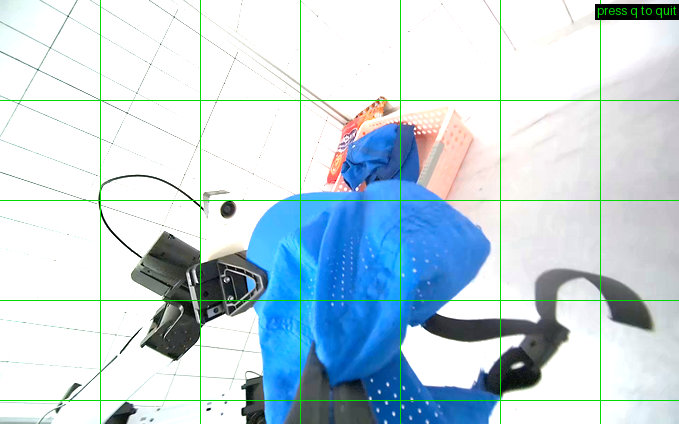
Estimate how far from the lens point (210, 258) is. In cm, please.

28.0

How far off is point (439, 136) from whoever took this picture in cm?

38.0

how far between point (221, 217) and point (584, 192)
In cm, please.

41.9

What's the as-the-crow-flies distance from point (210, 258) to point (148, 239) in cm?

49.7

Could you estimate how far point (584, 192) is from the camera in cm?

27.4

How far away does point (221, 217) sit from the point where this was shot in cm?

27.0

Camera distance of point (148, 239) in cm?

63.6

